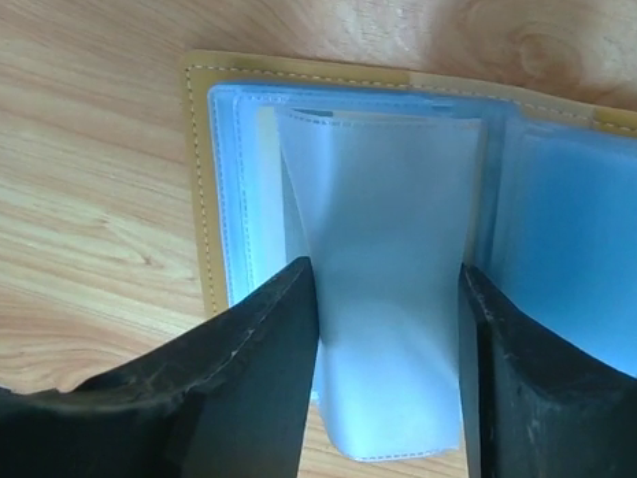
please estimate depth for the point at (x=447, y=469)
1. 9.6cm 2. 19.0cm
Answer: 2
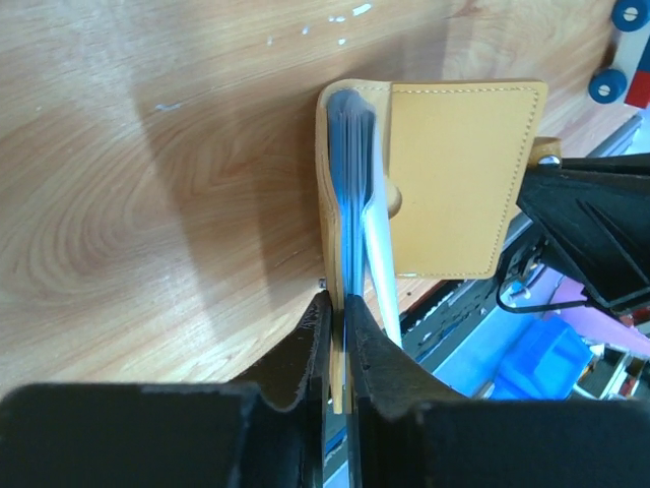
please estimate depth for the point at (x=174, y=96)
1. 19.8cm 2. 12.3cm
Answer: 2
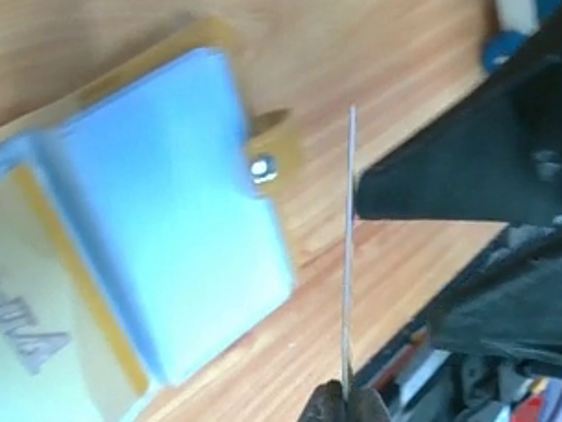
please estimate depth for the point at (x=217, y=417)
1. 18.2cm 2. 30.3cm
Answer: 2
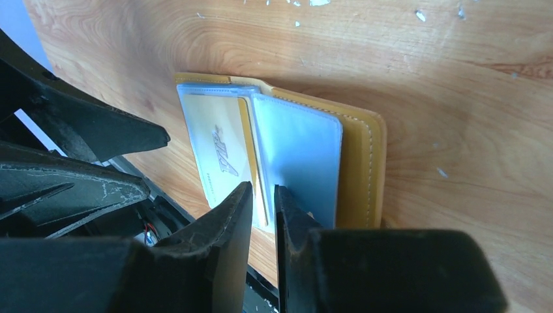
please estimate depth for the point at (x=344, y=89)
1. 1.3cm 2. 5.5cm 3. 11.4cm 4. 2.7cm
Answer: 3
